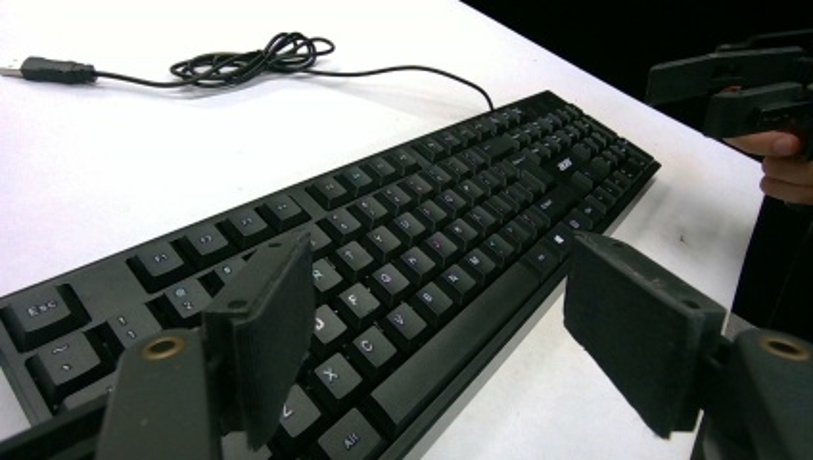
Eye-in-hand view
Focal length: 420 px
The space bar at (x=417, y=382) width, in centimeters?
1.6 centimeters.
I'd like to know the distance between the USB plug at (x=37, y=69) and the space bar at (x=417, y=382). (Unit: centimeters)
27.9 centimeters.
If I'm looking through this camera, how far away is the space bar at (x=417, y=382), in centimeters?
15.8 centimeters.
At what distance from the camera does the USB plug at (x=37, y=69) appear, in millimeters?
241 millimeters.
